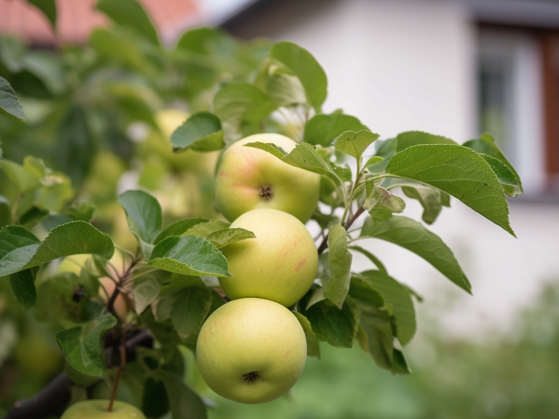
Prompt: distance from camera to pixel 309,183 (millimeters)? No need to be exact. Reply in plain English.
Response: The camera is 666 millimeters from pixel 309,183.

Prompt: If you measured from the camera, would the apple at 251,351 or the apple stem be closer? Reply in plain English.
Response: Closer: the apple

Prompt: Please tell me whether pixel 151,216 or the serrated leaf at 39,253 is farther from the camera. Reply in plain English.
Response: Pixel 151,216 is farther.

Prompt: depth from camera for the green leaf at 456,177
(Unit: millimeters) No need to be exact. Reply in plain English.
Response: The green leaf at 456,177 sits about 600 millimeters away.

Prompt: Depth estimate for pixel 86,309, please. (Unit: millimeters) No need to be exact. Reply in plain English.
Response: Somewhere near 698 millimeters.

Prompt: What distance is pixel 163,381 from the camera at (millimeters)? No need to be exact. Reply in plain English.
Response: Depth: 716 millimeters.

